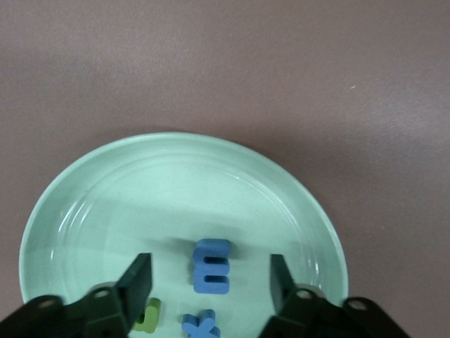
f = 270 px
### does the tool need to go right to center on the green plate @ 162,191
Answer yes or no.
No

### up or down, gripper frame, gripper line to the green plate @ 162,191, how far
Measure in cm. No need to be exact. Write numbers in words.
Up five centimetres

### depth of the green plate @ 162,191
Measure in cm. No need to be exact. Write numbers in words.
Seventeen centimetres

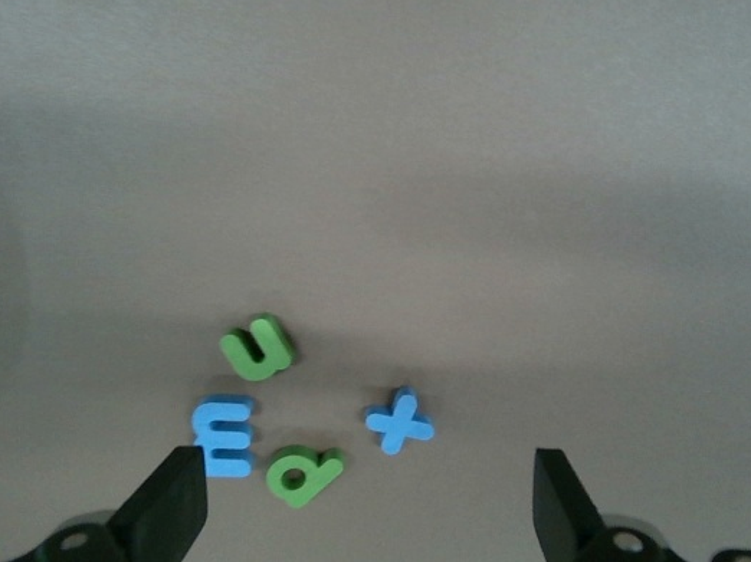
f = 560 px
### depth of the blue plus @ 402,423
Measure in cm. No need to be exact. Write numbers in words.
Twenty-four centimetres

